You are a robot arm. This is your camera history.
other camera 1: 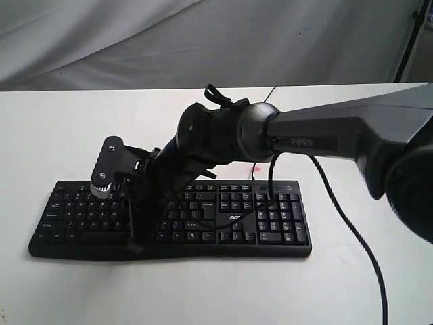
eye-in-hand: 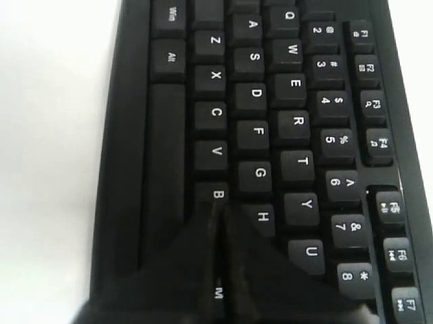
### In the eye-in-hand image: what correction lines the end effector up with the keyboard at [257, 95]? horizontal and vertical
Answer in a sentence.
The end effector points straight at the keyboard at [257, 95] after shifting 18 mm to the right and 43 mm up.

